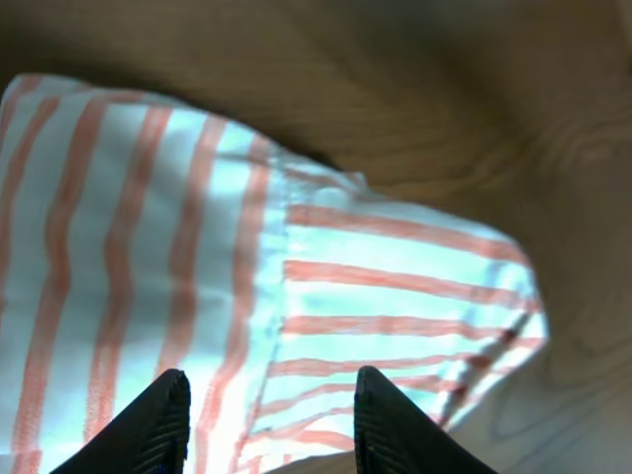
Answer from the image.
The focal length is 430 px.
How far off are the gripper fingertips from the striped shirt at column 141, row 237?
123 mm
